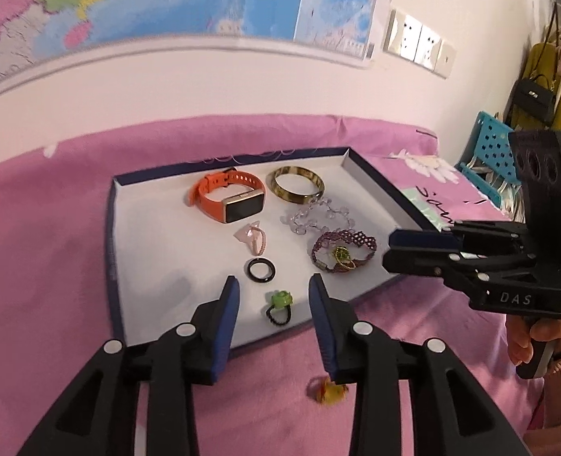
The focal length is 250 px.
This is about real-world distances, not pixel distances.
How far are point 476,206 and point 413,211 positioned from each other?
0.751 feet

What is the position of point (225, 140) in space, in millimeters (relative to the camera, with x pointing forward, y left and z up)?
(313, 73, 116)

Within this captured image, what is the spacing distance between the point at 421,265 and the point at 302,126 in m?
0.284

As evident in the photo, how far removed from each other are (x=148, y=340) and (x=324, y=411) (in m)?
0.123

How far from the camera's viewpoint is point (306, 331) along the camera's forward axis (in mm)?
169

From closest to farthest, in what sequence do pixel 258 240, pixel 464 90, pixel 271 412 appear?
pixel 271 412, pixel 258 240, pixel 464 90

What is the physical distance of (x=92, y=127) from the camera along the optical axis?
0.754ft

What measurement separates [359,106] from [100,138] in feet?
1.352

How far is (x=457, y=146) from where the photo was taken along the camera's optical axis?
66.9cm

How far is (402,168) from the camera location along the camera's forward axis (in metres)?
0.387

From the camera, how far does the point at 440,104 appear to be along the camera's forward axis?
1.581 feet

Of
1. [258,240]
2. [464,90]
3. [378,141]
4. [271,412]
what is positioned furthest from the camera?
[464,90]

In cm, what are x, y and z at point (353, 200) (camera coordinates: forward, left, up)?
(29.1, -8.8, 3.3)

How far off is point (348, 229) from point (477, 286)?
0.155m

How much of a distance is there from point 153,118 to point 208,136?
7.8 centimetres

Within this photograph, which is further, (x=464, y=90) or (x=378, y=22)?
(x=464, y=90)

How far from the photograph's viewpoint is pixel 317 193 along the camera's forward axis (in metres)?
0.267

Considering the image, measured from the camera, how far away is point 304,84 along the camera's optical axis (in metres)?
0.326

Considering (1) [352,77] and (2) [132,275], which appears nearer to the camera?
(2) [132,275]

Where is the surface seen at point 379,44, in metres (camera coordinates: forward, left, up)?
(0.314, -0.171, 0.307)

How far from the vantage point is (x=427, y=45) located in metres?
0.337

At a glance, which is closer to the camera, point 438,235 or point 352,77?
point 438,235

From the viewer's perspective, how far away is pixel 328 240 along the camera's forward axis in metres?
0.223
